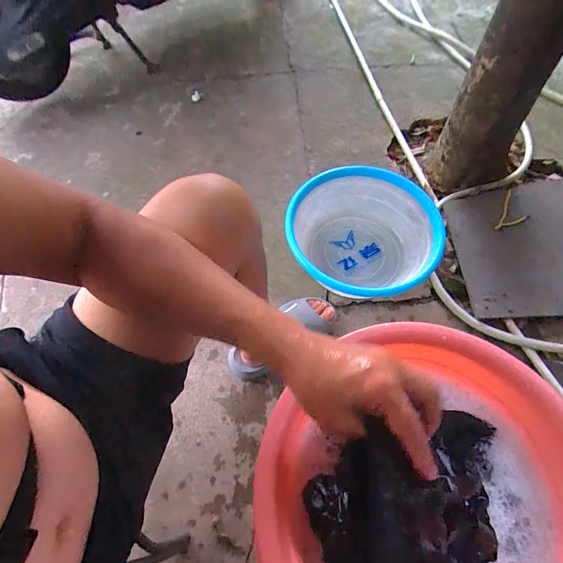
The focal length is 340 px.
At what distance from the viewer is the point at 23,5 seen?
0.90 m

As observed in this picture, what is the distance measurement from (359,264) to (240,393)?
1.529 feet

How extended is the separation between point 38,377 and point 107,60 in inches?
52.74

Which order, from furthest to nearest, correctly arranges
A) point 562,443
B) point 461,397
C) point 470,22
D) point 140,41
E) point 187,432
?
point 470,22 → point 140,41 → point 187,432 → point 461,397 → point 562,443

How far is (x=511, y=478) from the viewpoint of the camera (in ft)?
1.62

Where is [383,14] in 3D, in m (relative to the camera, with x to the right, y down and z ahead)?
(0.471, -1.236, 1.569)

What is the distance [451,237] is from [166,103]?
3.505 ft

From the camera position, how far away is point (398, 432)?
0.28 m

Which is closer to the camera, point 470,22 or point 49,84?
point 49,84

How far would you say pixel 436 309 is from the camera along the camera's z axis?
906 mm

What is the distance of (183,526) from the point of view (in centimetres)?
67.0

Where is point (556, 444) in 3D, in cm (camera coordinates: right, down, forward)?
(38.2, 22.7, 47.1)

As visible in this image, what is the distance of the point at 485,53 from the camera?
80.7 cm

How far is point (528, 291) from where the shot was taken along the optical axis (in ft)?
2.89

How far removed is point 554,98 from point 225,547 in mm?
1675

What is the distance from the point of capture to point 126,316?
0.41 metres

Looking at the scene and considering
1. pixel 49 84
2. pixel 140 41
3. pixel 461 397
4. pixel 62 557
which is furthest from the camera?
pixel 140 41

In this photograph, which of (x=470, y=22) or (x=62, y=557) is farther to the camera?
(x=470, y=22)

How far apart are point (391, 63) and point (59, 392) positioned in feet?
5.59

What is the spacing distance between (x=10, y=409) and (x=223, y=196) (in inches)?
11.32

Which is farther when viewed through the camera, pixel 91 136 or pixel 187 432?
pixel 91 136

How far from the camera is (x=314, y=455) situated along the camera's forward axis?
0.54 m

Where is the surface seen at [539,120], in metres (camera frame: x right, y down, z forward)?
(0.889, -0.552, 1.166)
